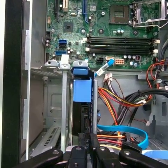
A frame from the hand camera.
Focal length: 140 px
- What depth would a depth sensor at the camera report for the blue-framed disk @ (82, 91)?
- 16.3 cm.
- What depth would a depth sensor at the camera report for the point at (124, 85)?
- 31.8 cm.
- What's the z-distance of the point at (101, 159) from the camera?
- 9.5 cm.
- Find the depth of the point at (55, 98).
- 31.6 cm.
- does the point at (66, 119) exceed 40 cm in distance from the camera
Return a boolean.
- False
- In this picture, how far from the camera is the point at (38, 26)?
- 25.8 cm.
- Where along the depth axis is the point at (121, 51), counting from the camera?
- 30.2 cm.
